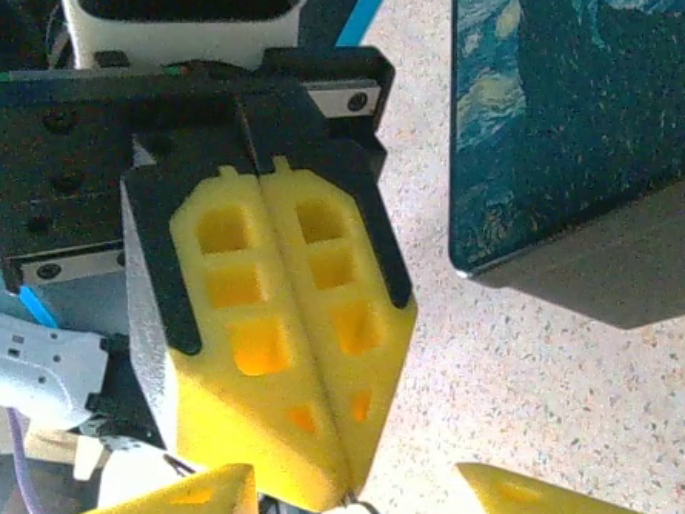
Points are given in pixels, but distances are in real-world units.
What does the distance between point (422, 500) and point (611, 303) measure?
16.0 centimetres

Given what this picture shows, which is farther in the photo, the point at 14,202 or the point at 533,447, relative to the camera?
the point at 533,447

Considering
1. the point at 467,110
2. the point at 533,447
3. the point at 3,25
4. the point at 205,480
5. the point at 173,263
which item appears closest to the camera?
the point at 205,480

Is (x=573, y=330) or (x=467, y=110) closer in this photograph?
(x=467, y=110)

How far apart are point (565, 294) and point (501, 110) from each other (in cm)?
6.9

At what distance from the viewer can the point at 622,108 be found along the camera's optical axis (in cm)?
16.6

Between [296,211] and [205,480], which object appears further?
[296,211]

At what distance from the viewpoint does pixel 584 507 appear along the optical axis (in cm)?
7.3

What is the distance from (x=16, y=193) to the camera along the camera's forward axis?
0.412 ft

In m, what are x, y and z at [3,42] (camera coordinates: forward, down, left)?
(0.195, -0.069, 0.110)

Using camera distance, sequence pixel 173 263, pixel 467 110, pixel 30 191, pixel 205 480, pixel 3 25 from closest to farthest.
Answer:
pixel 205 480
pixel 173 263
pixel 30 191
pixel 3 25
pixel 467 110

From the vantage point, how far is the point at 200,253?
4.28 inches

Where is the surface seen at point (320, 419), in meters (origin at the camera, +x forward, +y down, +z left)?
(0.104, 0.028, 0.004)

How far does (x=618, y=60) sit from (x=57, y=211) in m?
0.155

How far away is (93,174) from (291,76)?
0.174 ft

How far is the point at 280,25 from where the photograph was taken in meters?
0.132

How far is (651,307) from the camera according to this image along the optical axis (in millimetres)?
217

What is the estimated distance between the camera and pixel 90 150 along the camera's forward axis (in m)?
0.125

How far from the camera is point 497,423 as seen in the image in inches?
11.31

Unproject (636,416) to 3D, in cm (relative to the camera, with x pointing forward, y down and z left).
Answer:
(22.7, 6.1, -11.2)

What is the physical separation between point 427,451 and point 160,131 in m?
0.254

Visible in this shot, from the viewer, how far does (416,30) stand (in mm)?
498

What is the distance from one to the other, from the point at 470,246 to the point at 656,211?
0.207 ft
